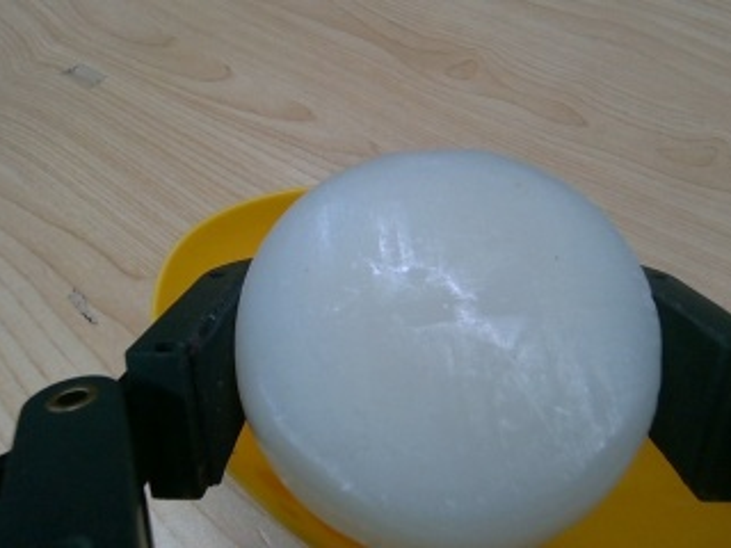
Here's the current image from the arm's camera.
Answer this for the image: the flat yellow dish located at (209, 245) closer to the camera than the white ball located at (451, 352)?
A: No B: Yes
A

Answer this for the image: the spot at (23, 313) closer to the camera than the spot at (316, 268)?
A: No B: Yes
A

Answer this for the image: the spot at (254, 398) closer to the camera than the spot at (268, 163)?
A: Yes B: No
A

Range to the spot at (158, 485)?
A: 0.135 meters B: 0.072 meters C: 0.038 meters D: 0.020 meters
B

Estimate the real-world distance between the white ball located at (451, 352) and the flat yellow dish located at (209, 245).
A: 0.053 meters B: 0.076 meters
B

Guess how far the spot at (199, 428) is from the lens.
A: 0.010 meters B: 0.020 meters C: 0.037 meters D: 0.070 meters
D

how far is the spot at (254, 398) from the spot at (158, 485) in real life
0.018 meters

